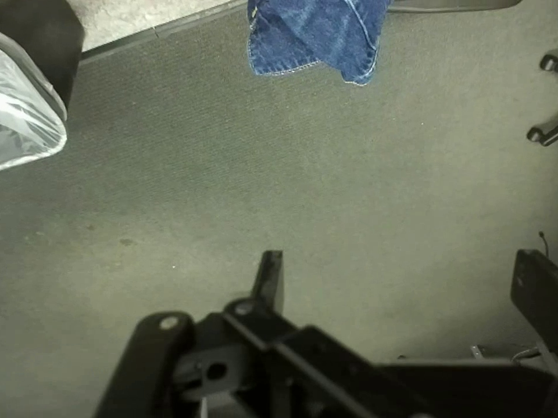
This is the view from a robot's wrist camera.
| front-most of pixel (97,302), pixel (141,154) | pixel (141,154) |
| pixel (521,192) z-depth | 2.04 m |
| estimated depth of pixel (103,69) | 1.42 m |
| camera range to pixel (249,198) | 1.87 m |
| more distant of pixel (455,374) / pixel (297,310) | pixel (297,310) |
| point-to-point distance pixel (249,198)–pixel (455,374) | 1.79 m |
